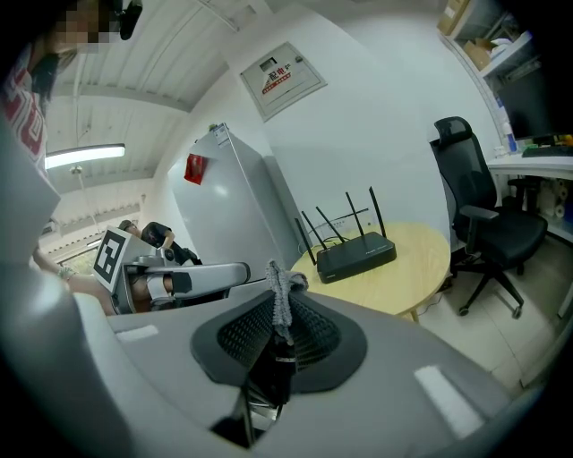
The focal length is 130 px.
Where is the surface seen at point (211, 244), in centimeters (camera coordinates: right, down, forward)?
(-40.9, 10.8, 68.3)

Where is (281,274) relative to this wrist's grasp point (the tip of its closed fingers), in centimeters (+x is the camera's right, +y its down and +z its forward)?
(0.3, -1.2, 0.1)

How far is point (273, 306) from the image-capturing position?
97mm

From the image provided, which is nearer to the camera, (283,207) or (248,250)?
(248,250)

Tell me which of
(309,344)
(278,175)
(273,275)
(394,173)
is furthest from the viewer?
(278,175)

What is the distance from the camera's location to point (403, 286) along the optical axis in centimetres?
23.0

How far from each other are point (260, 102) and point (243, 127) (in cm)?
39.9

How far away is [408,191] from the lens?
0.576m

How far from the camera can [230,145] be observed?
55.8 centimetres

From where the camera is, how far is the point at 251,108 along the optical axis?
0.984 meters

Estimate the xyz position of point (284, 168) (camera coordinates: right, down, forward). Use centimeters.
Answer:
(-1.3, -35.6, 81.2)

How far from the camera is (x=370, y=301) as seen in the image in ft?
0.810

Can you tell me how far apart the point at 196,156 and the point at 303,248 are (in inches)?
37.91

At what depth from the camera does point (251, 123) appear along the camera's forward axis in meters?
1.022

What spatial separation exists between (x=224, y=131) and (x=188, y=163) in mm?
250

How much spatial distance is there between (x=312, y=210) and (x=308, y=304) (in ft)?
2.522

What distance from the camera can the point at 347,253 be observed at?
0.413 metres

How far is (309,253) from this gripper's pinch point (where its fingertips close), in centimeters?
40.3

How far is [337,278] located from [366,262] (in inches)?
3.73

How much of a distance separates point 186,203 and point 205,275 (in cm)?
75.2

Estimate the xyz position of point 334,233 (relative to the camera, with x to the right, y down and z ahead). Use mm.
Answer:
(294, 54, 795)

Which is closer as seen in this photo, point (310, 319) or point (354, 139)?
point (310, 319)

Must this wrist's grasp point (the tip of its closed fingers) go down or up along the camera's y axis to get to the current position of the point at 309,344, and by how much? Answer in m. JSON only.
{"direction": "down", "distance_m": 0.028}

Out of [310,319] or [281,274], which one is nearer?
[310,319]

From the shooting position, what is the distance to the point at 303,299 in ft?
0.290

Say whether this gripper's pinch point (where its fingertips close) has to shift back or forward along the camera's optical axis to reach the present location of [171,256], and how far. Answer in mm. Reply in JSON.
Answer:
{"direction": "forward", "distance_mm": 54}

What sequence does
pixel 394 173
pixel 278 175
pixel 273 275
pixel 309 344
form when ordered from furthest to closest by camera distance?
pixel 278 175
pixel 394 173
pixel 273 275
pixel 309 344
